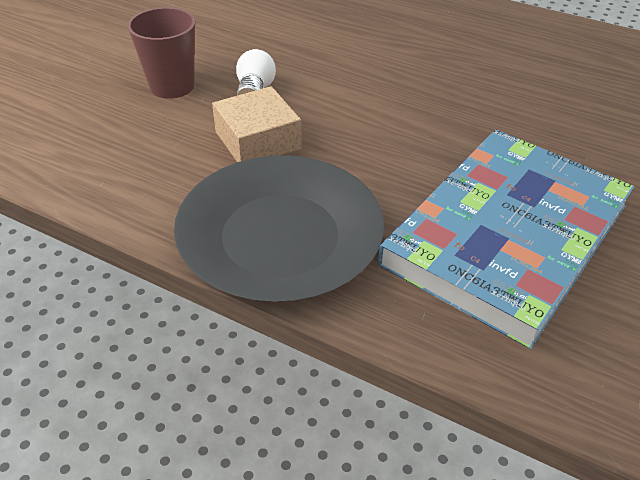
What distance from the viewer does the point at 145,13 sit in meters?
0.707

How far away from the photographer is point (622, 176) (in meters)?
0.642

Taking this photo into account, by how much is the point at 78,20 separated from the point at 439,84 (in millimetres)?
466

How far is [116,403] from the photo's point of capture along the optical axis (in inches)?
50.70

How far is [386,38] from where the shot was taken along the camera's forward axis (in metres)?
0.825

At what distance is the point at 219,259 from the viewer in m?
0.548

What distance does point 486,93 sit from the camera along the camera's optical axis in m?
0.741

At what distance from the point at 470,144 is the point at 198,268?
0.314m

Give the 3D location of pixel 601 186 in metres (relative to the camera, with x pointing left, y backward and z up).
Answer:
(-0.252, -0.594, 0.048)

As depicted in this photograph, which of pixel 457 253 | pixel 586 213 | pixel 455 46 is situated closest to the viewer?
pixel 457 253

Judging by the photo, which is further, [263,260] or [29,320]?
[29,320]

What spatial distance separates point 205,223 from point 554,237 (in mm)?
294

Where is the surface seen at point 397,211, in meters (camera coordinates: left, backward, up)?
(-0.070, -0.604, 0.026)

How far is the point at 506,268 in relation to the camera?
0.523 m

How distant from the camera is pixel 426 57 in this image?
794mm

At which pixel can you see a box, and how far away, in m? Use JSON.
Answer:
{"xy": [257, 125], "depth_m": 0.632}

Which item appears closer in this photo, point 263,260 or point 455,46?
point 263,260

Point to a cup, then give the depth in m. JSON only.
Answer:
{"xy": [168, 53], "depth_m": 0.680}

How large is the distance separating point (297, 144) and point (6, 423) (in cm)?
93.6
